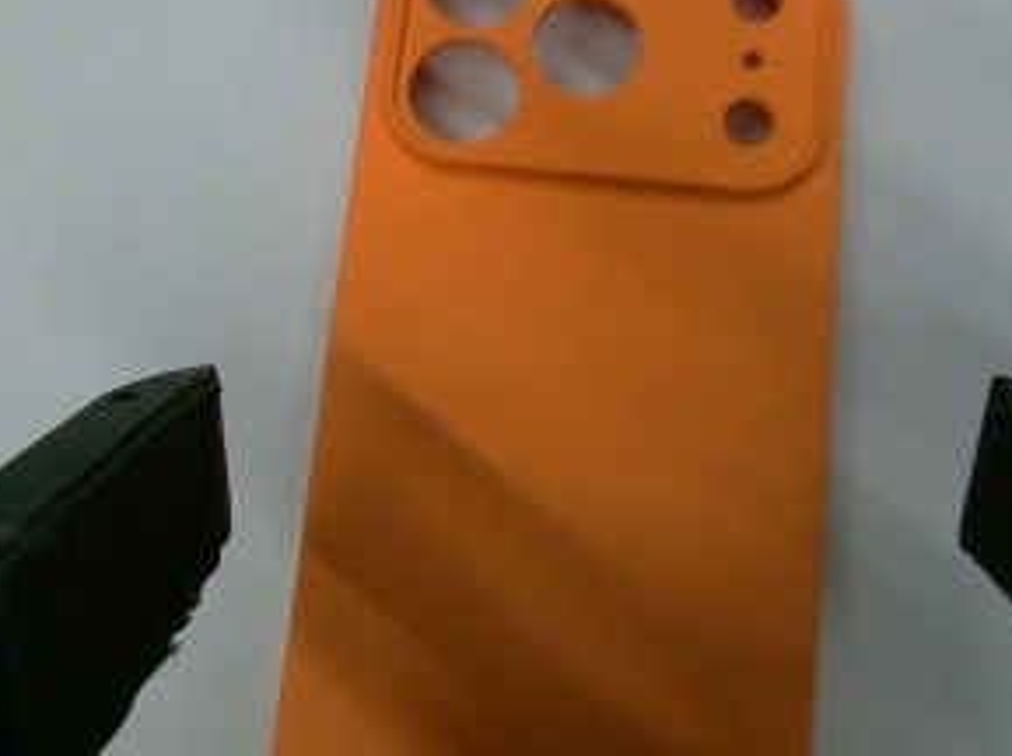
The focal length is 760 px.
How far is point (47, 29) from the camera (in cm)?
13.3
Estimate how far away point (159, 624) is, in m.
0.073
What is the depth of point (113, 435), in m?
0.069
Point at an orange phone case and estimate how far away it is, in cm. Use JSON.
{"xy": [583, 351], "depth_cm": 11.2}
